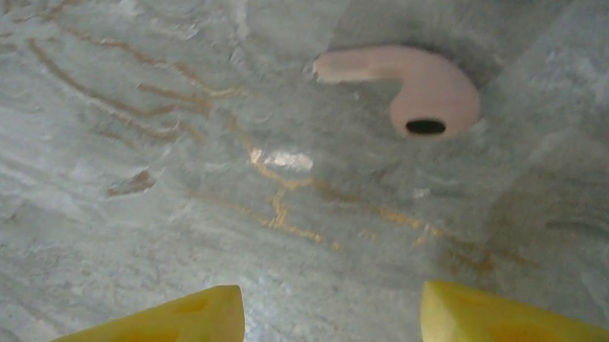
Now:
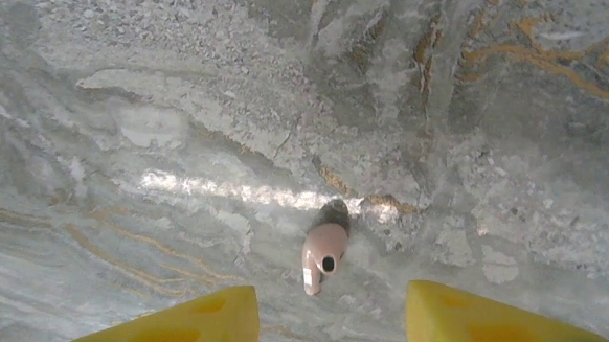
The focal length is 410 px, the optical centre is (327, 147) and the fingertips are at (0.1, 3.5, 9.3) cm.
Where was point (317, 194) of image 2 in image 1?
out of view
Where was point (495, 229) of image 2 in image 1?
out of view
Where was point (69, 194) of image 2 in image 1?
out of view
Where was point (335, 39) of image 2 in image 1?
out of view
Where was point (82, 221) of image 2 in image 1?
[42, 30]
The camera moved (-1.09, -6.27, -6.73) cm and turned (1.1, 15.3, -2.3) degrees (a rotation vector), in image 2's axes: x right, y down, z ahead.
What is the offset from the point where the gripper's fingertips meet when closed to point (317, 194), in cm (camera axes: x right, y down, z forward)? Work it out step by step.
Same point in image 1: out of view, so can't triangulate
Depth ≈ 13.6 cm
Right of the camera = (x - centre x) × depth / focal length = (317 - 327) × 13.6 / 410 = -0.3 cm
Down from the camera = (y - centre y) × depth / focal length = (194 - 147) × 13.6 / 410 = 1.6 cm
From the fingertips = (right, down, depth) - fingertips = (-0.3, 1.6, 13.6) - (0.1, 3.5, 9.3) = (-0.4, -1.9, 4.3) cm
If I closed now, would that point be between the fingertips? no
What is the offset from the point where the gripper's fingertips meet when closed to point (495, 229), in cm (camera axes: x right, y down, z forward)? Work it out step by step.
Same point in image 1: out of view, so can't triangulate
Depth ≈ 13.2 cm
Right of the camera = (x - centre x) × depth / focal length = (495 - 327) × 13.2 / 410 = 5.4 cm
Down from the camera = (y - centre y) × depth / focal length = (229 - 147) × 13.2 / 410 = 2.6 cm
From the fingertips = (right, down, depth) - fingertips = (5.4, 2.6, 13.2) - (0.1, 3.5, 9.3) = (5.3, -0.9, 3.9) cm
If I closed now, would that point be between the fingertips? no
